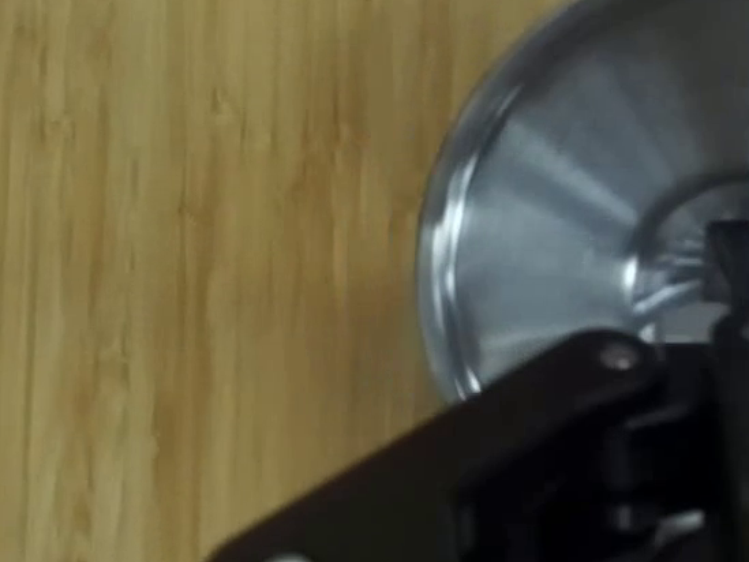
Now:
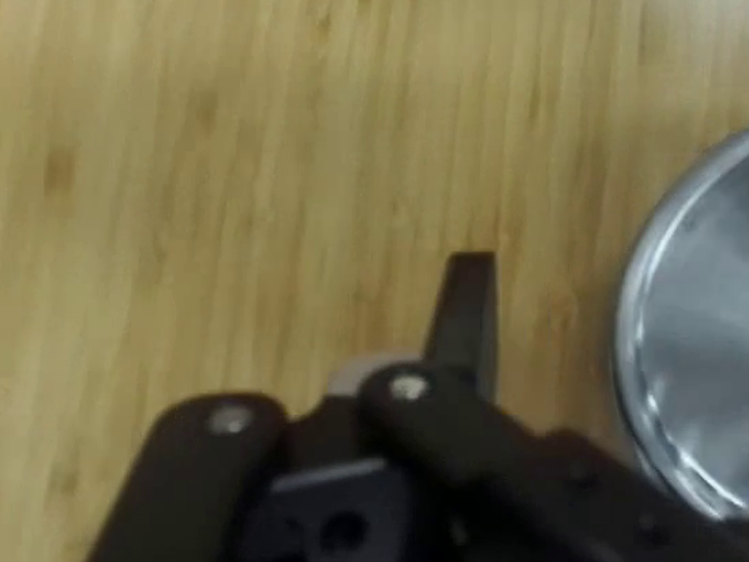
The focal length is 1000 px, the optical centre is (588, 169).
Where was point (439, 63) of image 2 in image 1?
out of view
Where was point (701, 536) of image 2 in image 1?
on the gripper
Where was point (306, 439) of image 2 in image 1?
on the gripper
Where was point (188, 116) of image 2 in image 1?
out of view
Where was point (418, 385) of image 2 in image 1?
on the gripper
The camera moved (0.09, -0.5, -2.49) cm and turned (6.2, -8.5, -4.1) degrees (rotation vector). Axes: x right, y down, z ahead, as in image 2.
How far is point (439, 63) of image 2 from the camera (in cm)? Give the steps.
Same point in image 1: out of view, so can't triangulate
Depth ≈ 31.5 cm
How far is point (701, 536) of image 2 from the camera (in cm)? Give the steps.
Same point in image 1: it moves with the camera, so can't triangulate
Depth ≈ 8.4 cm
